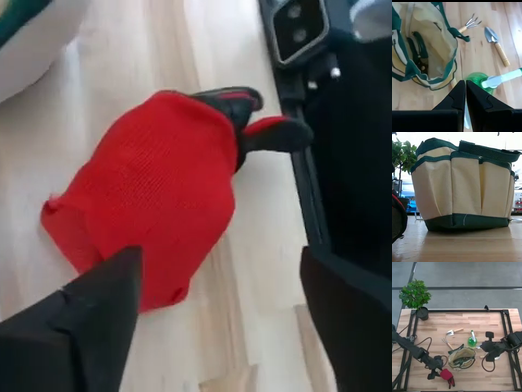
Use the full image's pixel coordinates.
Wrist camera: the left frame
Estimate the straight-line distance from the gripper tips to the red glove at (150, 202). 50 mm
